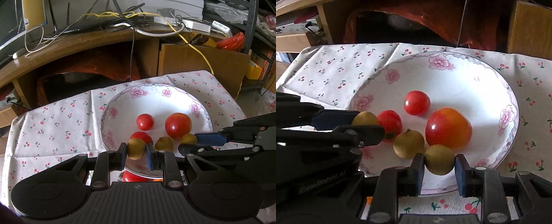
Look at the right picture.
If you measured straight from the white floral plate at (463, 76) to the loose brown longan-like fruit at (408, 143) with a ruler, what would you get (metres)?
0.115 metres
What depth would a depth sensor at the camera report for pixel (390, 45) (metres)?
0.340 metres
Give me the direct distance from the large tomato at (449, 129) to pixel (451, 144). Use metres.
0.014 metres
